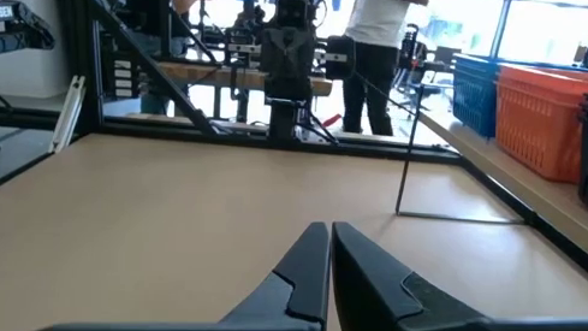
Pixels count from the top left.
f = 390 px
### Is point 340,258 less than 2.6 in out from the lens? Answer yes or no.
No

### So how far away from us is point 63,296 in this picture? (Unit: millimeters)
Approx. 325 mm

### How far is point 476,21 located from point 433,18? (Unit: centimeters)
Approx. 42.4 cm

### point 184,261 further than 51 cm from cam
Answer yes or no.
No

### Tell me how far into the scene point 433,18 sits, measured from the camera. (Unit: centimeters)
Approx. 379.8 cm

